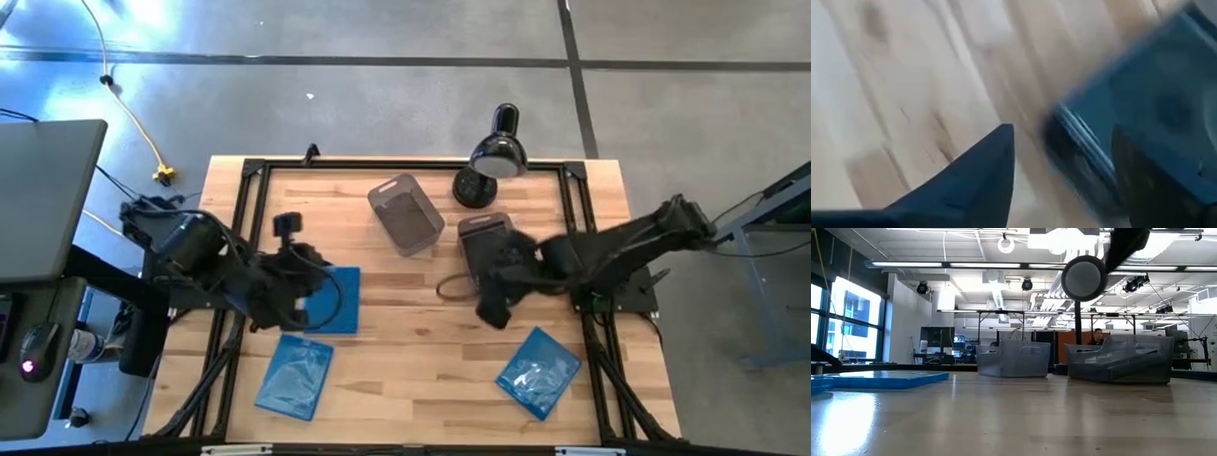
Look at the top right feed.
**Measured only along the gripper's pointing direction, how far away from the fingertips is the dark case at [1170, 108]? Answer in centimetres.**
13.1 centimetres.

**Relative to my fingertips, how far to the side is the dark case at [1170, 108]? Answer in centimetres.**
Right by 9.3 centimetres.

